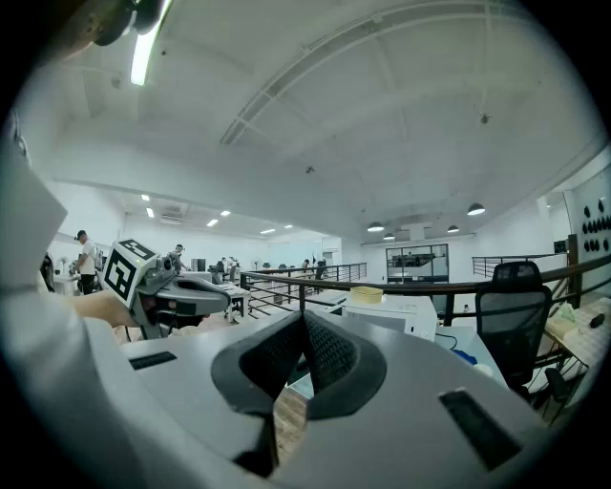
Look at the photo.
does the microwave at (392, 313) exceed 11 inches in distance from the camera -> Yes
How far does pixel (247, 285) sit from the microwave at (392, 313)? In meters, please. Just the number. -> 2.503
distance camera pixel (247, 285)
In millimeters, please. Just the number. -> 2503
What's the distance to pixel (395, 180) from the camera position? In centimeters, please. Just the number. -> 333.0
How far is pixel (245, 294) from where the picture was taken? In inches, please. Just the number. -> 80.8
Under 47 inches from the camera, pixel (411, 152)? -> No
